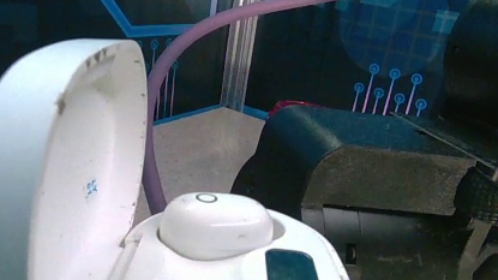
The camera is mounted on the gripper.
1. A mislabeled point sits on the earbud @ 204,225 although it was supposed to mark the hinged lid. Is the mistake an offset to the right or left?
Right.
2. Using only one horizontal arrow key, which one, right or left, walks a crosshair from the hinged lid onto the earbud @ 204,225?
Right.
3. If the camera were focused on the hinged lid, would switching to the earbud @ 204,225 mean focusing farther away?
Yes.
